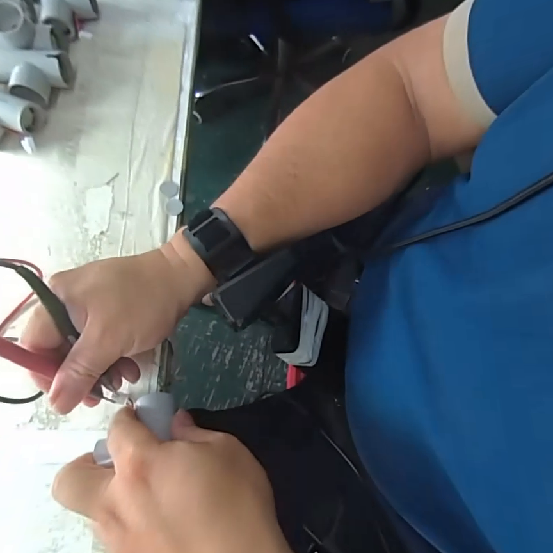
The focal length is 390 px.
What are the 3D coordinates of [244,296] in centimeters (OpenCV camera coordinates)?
(-2.3, 1.4, 27.9)

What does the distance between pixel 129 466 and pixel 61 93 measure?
1.302 feet

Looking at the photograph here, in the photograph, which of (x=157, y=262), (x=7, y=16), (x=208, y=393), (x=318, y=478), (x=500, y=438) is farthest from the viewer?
(x=208, y=393)

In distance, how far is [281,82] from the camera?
1.256 meters

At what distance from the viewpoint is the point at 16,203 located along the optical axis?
0.381 meters

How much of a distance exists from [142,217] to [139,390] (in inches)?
6.39

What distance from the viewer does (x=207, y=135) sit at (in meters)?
1.330

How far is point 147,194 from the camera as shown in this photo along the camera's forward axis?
38.7cm

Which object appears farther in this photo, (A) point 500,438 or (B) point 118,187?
(B) point 118,187

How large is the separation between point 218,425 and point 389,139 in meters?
0.308

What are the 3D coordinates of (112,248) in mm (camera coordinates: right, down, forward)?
(-156, -27, 368)

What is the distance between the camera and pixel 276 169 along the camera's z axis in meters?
0.284

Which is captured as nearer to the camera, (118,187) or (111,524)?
(111,524)

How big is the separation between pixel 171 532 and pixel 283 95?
4.305ft

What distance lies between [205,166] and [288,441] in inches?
45.51

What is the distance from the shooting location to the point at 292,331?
1.142 feet

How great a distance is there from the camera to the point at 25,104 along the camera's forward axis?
15.21 inches

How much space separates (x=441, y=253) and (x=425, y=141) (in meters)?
0.094

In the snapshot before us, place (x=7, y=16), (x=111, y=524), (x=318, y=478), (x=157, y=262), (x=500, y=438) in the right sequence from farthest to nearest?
(x=7, y=16) > (x=318, y=478) > (x=157, y=262) > (x=111, y=524) > (x=500, y=438)

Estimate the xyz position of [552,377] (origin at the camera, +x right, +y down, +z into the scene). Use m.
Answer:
(0.128, 0.047, 0.179)

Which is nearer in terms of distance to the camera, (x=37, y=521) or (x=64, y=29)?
(x=37, y=521)

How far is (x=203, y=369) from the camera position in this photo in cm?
105.3

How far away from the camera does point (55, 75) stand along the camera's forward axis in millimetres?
407
